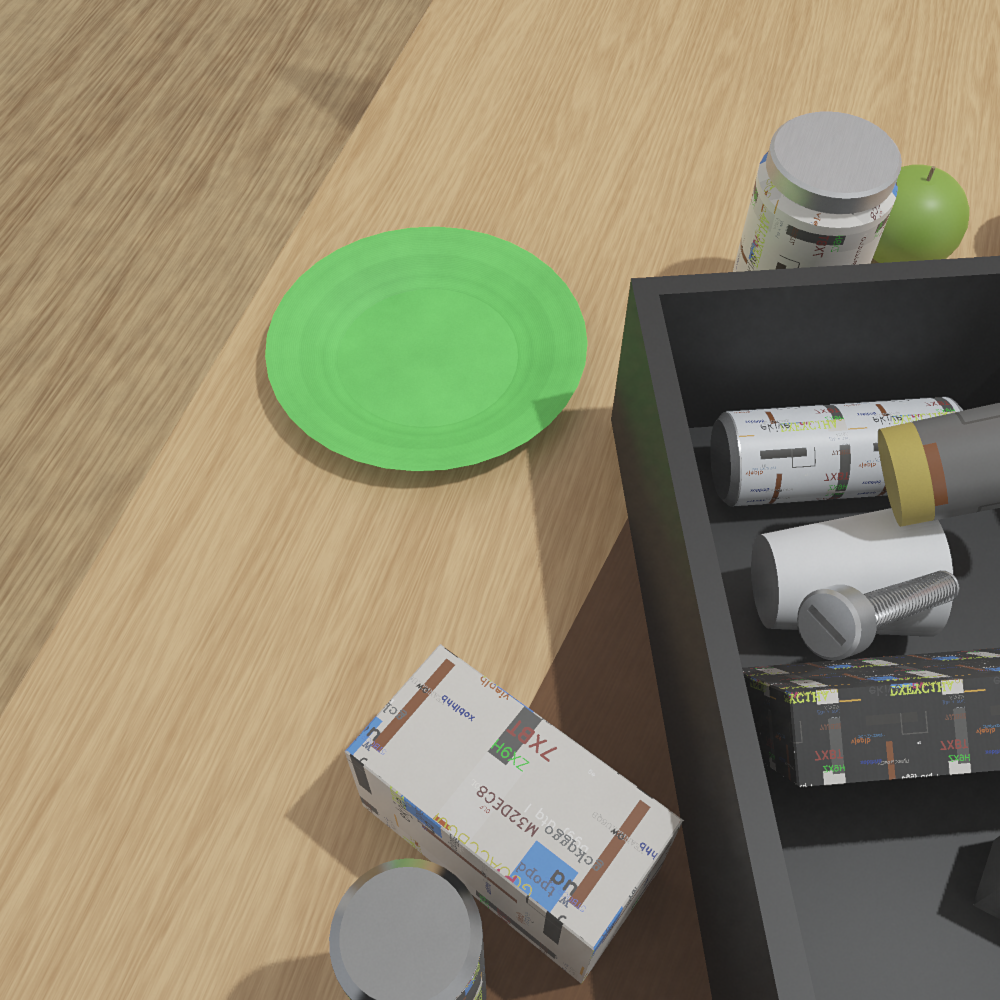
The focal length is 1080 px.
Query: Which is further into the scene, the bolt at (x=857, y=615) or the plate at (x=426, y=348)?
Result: plate
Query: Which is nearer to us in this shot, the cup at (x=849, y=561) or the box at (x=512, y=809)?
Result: box
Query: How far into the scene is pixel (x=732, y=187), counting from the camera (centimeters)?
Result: 77.5
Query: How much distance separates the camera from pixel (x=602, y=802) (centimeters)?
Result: 45.4
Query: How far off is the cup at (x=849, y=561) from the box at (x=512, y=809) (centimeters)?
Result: 20.9
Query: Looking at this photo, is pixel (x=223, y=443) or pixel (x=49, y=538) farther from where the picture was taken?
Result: pixel (x=49, y=538)
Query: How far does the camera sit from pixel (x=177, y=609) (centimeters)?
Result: 59.1
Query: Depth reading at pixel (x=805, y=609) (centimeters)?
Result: 46.2
